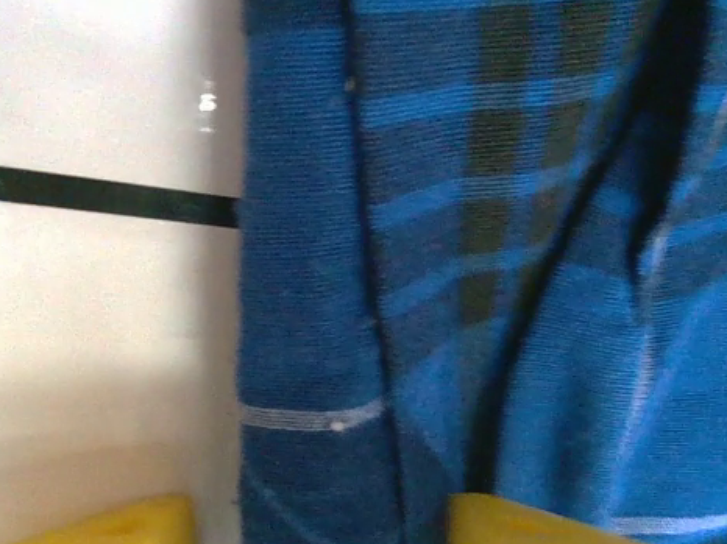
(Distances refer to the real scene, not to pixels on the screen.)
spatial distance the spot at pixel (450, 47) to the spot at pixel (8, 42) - 49 millimeters
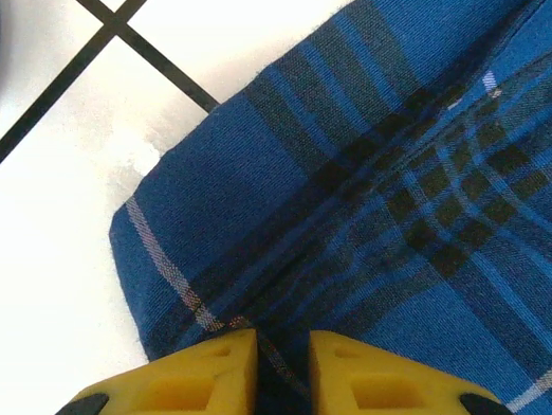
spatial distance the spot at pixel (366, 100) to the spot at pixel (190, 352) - 67 millimeters
